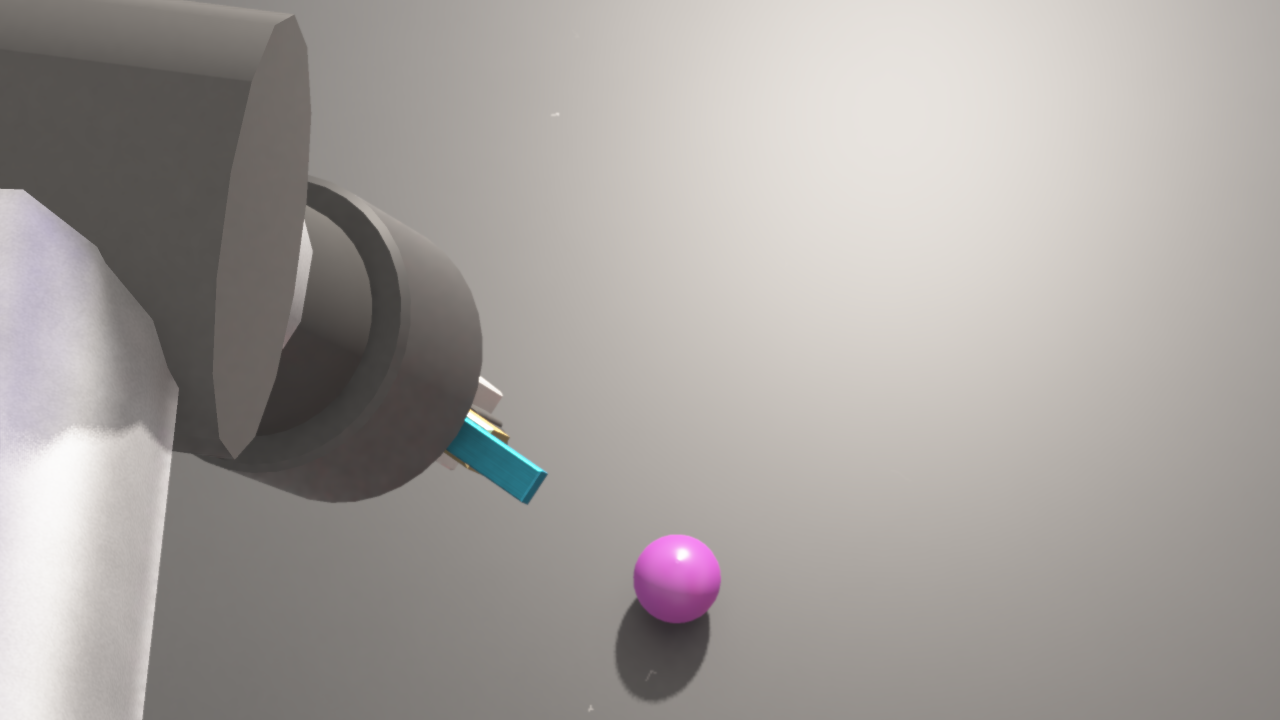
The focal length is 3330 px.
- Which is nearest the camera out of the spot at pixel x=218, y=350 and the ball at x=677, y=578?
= spot at pixel x=218, y=350
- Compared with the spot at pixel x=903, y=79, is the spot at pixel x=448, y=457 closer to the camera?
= yes
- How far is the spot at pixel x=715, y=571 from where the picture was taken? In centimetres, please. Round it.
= 107
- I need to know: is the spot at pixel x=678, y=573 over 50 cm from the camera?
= yes
